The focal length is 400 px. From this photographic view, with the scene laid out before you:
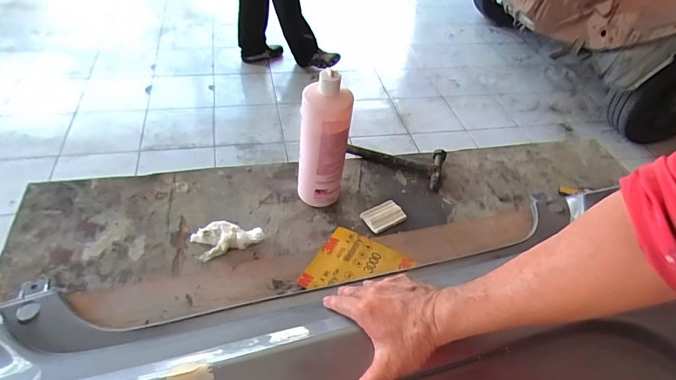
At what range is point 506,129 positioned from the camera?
6.740 ft

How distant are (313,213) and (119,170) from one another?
1162 mm

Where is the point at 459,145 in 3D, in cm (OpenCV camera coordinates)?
(60.7, -22.4, 201.3)

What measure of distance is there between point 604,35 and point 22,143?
8.249 ft

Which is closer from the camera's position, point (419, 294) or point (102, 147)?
point (419, 294)

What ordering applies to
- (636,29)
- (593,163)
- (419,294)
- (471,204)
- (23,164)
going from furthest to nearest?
(636,29) > (23,164) > (593,163) > (471,204) > (419,294)

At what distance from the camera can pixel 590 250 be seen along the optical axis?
31.8cm

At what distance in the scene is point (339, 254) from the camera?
66.2 centimetres

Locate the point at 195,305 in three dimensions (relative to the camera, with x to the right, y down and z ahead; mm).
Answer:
(-206, 167, 579)

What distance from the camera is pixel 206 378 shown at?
41.8cm

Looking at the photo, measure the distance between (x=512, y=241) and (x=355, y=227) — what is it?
0.267m

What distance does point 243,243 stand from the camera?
65.6 centimetres

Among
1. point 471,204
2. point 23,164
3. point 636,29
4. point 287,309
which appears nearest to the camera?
point 287,309

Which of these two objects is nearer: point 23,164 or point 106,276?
point 106,276

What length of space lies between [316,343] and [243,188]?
15.30 inches

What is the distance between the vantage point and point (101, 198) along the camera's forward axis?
0.710 meters

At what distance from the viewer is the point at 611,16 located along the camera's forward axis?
1.827 m

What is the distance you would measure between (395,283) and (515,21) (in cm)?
230.7

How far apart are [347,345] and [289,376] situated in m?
0.070

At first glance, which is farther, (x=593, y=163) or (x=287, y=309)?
(x=593, y=163)

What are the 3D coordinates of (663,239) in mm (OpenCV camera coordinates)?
(227, 34, 280)

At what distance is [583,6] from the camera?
1.934m

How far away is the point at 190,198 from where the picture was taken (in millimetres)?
718
